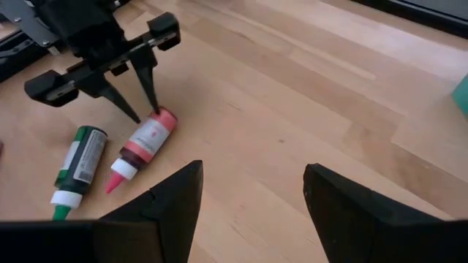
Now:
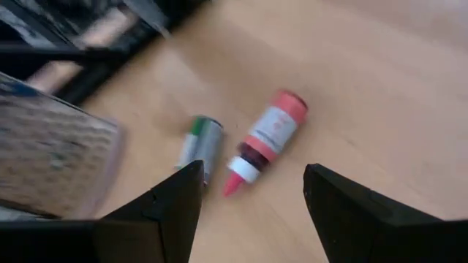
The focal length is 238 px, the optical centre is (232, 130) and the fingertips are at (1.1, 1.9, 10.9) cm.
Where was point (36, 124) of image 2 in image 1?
out of view
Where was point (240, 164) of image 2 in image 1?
[122, 165]
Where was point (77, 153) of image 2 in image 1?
out of view
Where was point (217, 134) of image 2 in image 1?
[102, 141]
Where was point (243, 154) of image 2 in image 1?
[125, 157]
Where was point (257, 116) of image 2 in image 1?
[137, 126]
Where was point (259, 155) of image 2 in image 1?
[138, 158]
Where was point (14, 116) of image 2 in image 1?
out of view
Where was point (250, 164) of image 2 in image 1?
[130, 165]
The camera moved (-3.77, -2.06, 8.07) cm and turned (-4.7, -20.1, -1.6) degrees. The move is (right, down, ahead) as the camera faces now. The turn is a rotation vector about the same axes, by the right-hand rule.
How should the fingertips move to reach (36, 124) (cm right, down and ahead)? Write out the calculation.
In image 1: out of view, so can't triangulate
Depth ≈ 25.2 cm
Right of the camera ≈ -21.1 cm
Down from the camera ≈ -0.6 cm
From the fingertips = (right, down, depth) - fingertips = (-21.1, -0.6, 25.2) - (1.1, 1.9, 10.9) = (-22.2, -2.5, 14.3) cm
Between the fingers? no
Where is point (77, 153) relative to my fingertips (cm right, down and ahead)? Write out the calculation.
In image 1: out of view, so can't triangulate
Depth ≈ 28.3 cm
Right of the camera ≈ -18.7 cm
Down from the camera ≈ 2.8 cm
From the fingertips = (right, down, depth) - fingertips = (-18.7, 2.8, 28.3) - (1.1, 1.9, 10.9) = (-19.8, 0.9, 17.4) cm
Between the fingers? no
